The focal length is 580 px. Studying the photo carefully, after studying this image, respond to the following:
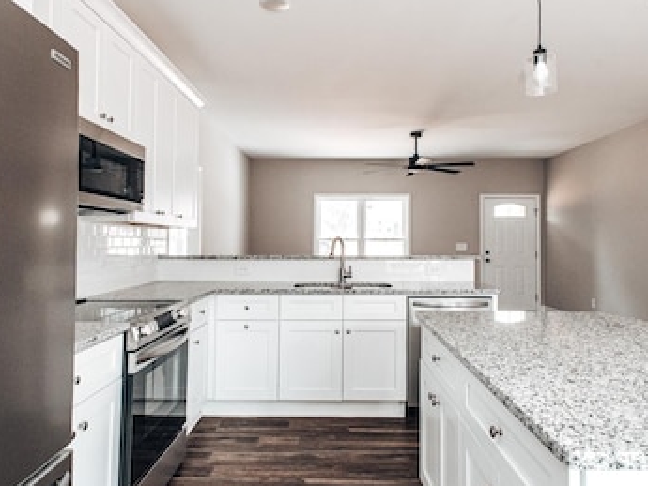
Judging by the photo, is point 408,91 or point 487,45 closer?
point 487,45

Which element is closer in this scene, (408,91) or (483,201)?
(408,91)

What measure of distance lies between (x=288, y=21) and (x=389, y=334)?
219 centimetres

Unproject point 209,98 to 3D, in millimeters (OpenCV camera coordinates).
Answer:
(-1050, -1336, 5229)

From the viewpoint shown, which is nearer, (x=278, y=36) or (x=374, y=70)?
(x=278, y=36)

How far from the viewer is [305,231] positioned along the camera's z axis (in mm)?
9532

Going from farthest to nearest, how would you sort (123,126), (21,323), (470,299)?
(470,299) > (123,126) > (21,323)

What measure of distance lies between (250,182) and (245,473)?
674 centimetres

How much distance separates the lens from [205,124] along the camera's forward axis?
619 cm

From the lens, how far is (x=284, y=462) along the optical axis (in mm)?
3308

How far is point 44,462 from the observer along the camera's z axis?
124 centimetres

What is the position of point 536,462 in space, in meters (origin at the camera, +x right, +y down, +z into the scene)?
(0.43, 0.44, 1.23)

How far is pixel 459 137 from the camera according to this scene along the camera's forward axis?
7.37 m

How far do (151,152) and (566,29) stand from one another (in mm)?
2598

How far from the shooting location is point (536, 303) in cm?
945

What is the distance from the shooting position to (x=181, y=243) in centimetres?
535

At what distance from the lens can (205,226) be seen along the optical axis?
6415mm

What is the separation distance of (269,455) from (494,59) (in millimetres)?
2990

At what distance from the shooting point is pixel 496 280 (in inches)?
376

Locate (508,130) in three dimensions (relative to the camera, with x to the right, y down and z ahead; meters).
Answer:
(2.21, -1.37, 6.91)

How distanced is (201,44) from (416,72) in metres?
1.65

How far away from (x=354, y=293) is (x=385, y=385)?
0.66 m

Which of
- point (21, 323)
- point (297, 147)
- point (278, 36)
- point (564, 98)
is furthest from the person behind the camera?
point (297, 147)
